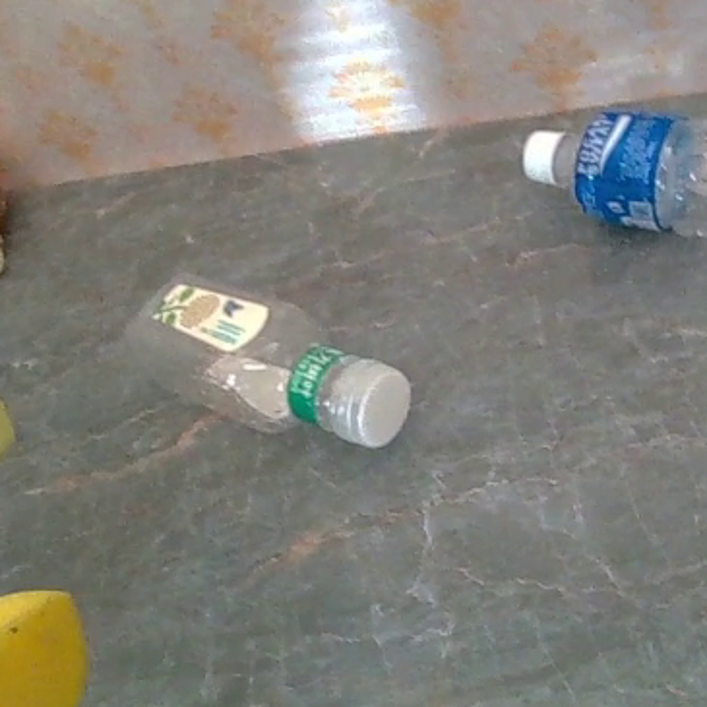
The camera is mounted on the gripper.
Question: If this picture were rotated 90 degrees counterclockwise, which of the green-banded bottle at (266, 367) or the blue-labelled bottle at (682, 175) would be further left?
Answer: the blue-labelled bottle

Question: Sweeping your eyes across this photo in one direction, from which side, right or left, should you start so that the blue-labelled bottle at (682, 175) is seen before the green-banded bottle at (266, 367)?
Answer: right

Question: Were the green-banded bottle at (266, 367) swapped with the blue-labelled bottle at (682, 175), would the green-banded bottle at (266, 367) move toward the left side of the frame?
Answer: no

Question: If a horizontal line swept down the image from its top edge, which would it touch first, the blue-labelled bottle at (682, 175) or the green-banded bottle at (266, 367)?
Answer: the blue-labelled bottle

